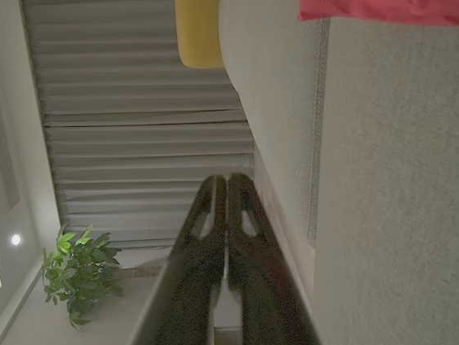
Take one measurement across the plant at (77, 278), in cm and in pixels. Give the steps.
Real span: about 59.1 cm
Endpoints: (44, 283), (114, 273)
Span in pixels = sqrt((114 - 44)^2 + (283 - 273)^2) = 71 px
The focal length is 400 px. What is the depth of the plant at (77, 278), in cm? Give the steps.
Depth = focal length * real span / span in pixels = 400 * 59.1 / 71 = 333.0 cm
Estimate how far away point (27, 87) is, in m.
3.660
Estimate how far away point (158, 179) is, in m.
4.109
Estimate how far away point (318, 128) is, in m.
0.579
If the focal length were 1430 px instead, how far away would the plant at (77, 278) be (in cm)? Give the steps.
Depth = focal length * real span / span in pixels = 1430 * 59.1 / 71 = 1190.3 cm
